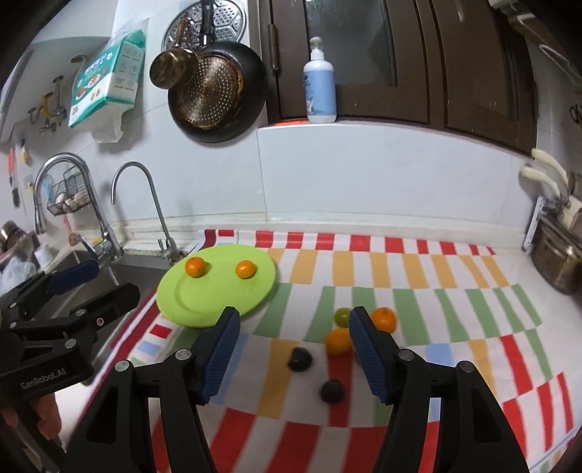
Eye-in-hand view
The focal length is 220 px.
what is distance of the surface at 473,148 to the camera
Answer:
32.7 centimeters
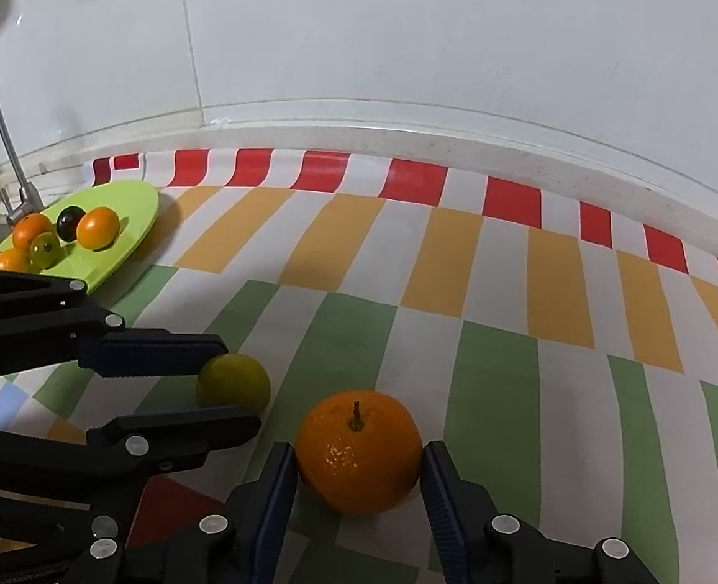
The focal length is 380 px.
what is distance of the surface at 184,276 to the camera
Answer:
21.5 centimeters
